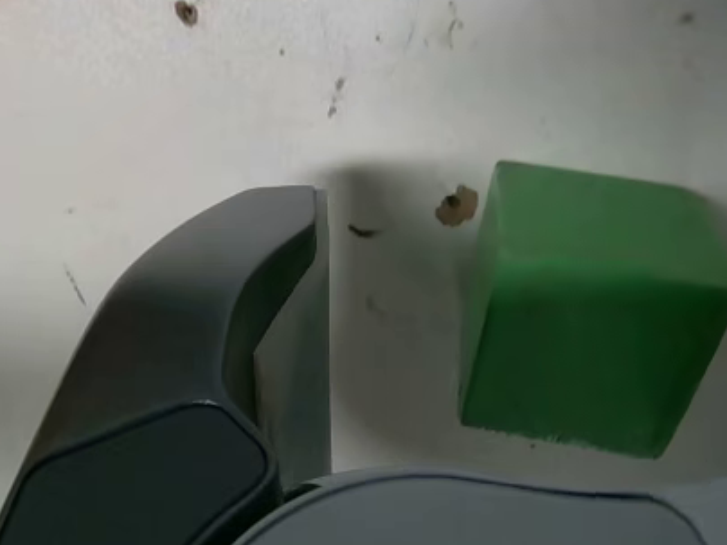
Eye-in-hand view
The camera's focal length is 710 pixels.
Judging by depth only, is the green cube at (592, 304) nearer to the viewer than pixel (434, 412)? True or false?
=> True.
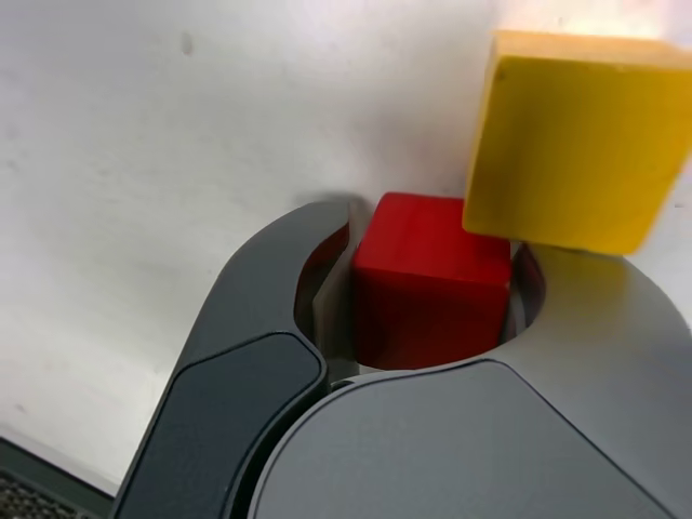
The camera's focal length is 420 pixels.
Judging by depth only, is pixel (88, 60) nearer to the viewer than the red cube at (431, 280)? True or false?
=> False.
